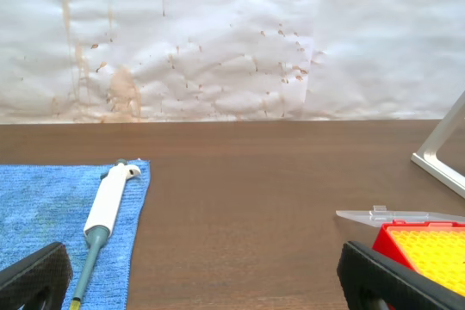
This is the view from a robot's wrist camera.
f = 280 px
How far must the end effector move forward until its tips are level with the red tip box @ (436, 251)?
Answer:
Approximately 0.121 m.
Compared with the jaws, is the blue cloth @ (6, 225) on the left or the right?
Answer:
Left.
distance from fingertips to the white pipette @ (107, 209)?
Answer:
Approximately 0.263 m.
Do we move right or left to line up with the red tip box @ (436, 251)?
Answer:
Right.
Along the gripper's axis, how far is the blue cloth @ (6, 225) ahead of the jaws?
Answer:
Approximately 0.179 m.
